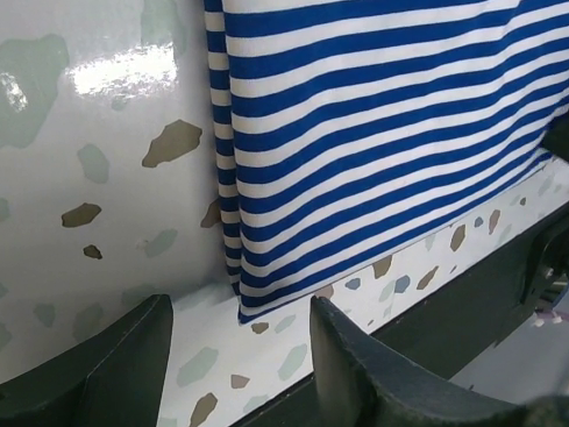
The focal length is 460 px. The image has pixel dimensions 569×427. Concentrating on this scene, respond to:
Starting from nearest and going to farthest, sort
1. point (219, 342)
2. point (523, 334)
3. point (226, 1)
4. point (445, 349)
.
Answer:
point (226, 1) → point (219, 342) → point (445, 349) → point (523, 334)

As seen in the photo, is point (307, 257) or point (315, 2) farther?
point (307, 257)

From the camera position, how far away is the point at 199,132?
13.1 centimetres

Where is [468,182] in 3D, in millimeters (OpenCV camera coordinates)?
(79, -13, 198)

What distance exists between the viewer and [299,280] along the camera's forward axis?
0.527 feet

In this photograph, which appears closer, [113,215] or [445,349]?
[113,215]

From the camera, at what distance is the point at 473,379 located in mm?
412

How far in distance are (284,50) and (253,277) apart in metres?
0.070

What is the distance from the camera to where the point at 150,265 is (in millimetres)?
139

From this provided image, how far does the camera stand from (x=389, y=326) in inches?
10.37

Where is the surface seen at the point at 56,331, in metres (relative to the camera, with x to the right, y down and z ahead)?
(-0.066, 0.034, 0.127)

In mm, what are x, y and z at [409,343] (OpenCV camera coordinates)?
(79, 83, 290)

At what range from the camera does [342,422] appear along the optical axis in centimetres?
9.0

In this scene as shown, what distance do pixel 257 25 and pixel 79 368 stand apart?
85 mm

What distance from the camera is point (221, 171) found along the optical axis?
136 millimetres

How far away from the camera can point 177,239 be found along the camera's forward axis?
14.2 cm

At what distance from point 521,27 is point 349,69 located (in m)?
0.091

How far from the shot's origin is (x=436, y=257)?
26.8 cm

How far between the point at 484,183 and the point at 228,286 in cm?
12.4

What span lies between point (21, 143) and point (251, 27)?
0.060 meters

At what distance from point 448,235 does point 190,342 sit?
167 millimetres

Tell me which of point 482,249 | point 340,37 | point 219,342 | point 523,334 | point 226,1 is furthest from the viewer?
point 523,334
